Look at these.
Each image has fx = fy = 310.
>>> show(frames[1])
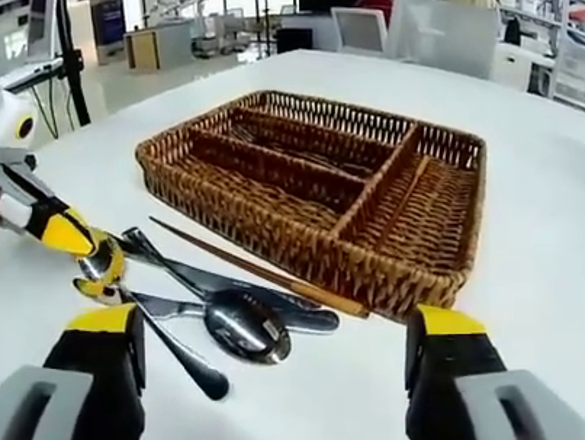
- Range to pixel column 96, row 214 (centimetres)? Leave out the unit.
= 30.1
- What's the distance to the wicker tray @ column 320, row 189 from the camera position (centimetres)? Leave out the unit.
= 29.2
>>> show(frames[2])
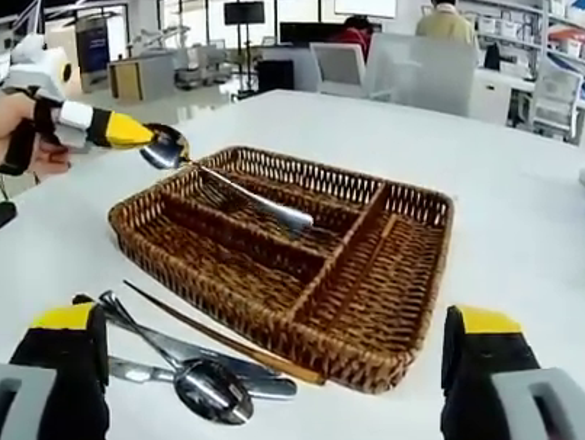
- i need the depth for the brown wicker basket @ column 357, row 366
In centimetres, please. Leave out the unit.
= 20.0
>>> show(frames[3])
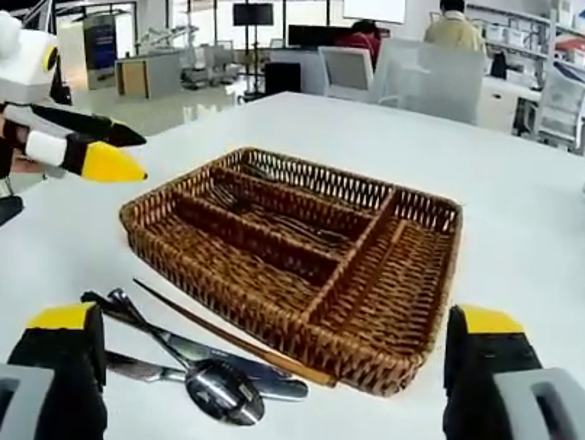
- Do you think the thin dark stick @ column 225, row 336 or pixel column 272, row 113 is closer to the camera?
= thin dark stick @ column 225, row 336
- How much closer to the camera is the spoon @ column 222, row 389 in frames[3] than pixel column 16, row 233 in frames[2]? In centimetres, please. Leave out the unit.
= 13.1
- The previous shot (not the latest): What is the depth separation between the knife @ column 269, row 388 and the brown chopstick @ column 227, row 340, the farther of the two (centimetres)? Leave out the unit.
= 3.6
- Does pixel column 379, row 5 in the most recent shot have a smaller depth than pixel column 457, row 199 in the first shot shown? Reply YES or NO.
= NO
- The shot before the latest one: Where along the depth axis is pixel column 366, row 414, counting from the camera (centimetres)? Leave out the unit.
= 19.4
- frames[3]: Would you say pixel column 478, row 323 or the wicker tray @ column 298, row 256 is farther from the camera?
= wicker tray @ column 298, row 256
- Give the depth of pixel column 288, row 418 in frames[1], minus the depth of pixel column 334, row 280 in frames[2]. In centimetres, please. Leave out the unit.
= -13.7
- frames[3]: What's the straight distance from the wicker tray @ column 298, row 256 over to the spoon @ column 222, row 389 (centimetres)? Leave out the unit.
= 14.7
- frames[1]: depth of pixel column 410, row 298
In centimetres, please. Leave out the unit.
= 18.8
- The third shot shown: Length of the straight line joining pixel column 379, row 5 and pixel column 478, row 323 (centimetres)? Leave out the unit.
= 302.4
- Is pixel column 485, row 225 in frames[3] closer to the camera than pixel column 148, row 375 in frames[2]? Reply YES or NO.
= NO
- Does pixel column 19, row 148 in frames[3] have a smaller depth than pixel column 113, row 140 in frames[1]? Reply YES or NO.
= YES
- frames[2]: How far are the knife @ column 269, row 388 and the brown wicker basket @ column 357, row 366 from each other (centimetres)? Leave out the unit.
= 6.9
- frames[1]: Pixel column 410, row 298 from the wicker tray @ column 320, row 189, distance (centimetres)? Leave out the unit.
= 14.2
